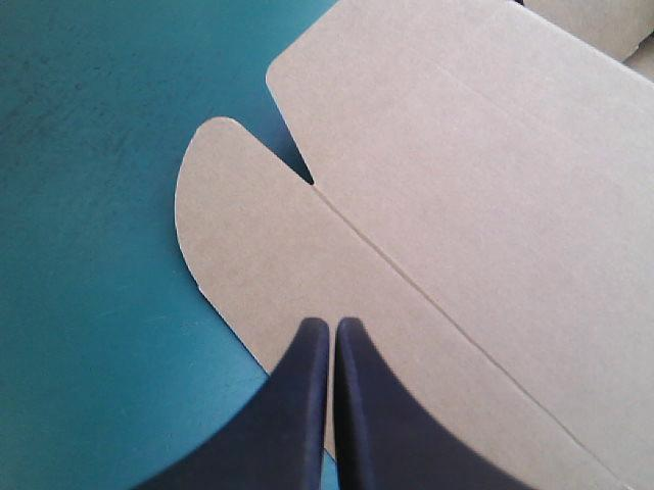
Is the spot at (173,330) at a shallower depth than the spot at (602,298)?
Nope.
How far is the spot at (585,254) from where the picture was taken (millimetres)? Reply in plain English.
In camera coordinates, the spot at (585,254) has a depth of 281 millimeters.
distance the spot at (585,254) and the spot at (212,37)
In millimetres, please. Reply in plain English.
The segment joining the spot at (585,254) and the spot at (212,37) has a length of 360 millimeters.
Find the real distance, not the image one, between the spot at (362,143) and the spot at (602,298). In millimetres, please. Reply in plain English.
The distance separating the spot at (362,143) and the spot at (602,298) is roughly 168 millimeters.
How far does the spot at (212,37) lie from the point of view of this shot (millimetres)? Reply in plain English.
The spot at (212,37) has a depth from the camera of 465 millimeters.
Where along the depth axis is the spot at (578,47), counting from the camera (millimetres)? Reply in plain English.
The z-distance from the camera to the spot at (578,47) is 317 millimeters.
Distance of the spot at (396,152) from the lens (millimetres)? Reply in plain English.
The spot at (396,152) has a depth from the camera of 329 millimeters.
the spot at (362,143) further than 200 millimeters from cam
Yep.
